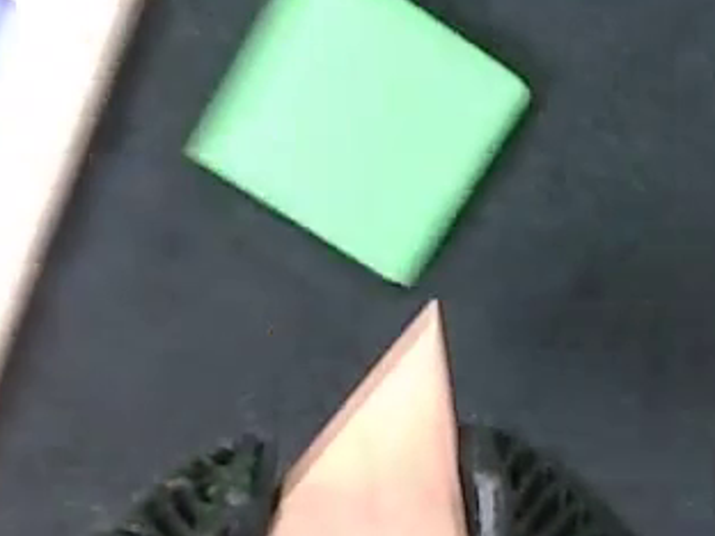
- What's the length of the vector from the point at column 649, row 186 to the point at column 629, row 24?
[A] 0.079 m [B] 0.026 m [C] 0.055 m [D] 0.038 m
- B
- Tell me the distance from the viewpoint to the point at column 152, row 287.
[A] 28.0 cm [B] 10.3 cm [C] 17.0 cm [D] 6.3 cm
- C
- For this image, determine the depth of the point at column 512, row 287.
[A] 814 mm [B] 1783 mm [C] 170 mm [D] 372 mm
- C
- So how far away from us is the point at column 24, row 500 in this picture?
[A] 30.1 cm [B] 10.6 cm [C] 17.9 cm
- C
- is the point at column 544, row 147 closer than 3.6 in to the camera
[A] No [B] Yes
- A
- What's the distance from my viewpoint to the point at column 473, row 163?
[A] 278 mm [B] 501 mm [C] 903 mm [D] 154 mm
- D
